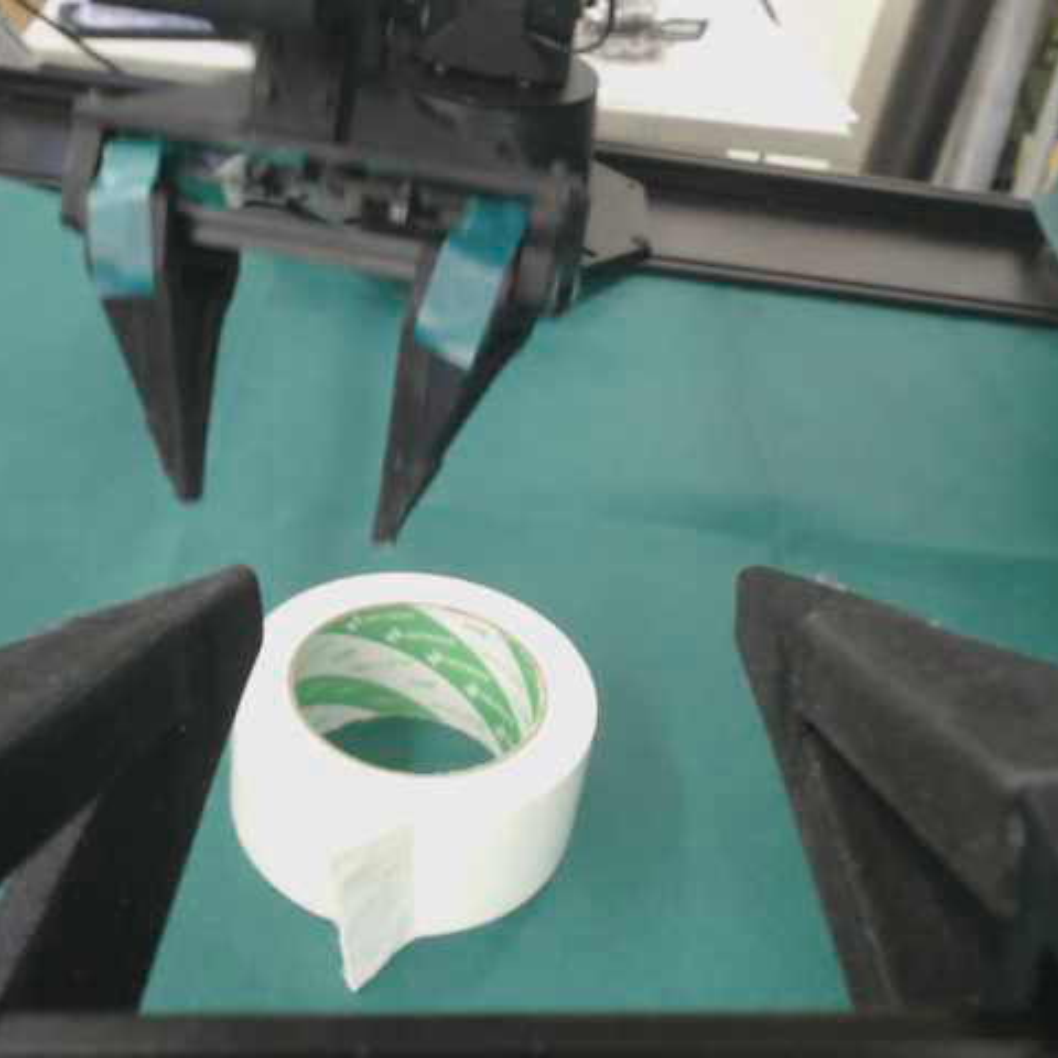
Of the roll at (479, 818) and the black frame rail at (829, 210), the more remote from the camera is the black frame rail.
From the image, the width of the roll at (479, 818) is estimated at 11.7 centimetres.
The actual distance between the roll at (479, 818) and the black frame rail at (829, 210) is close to 65.7 centimetres.
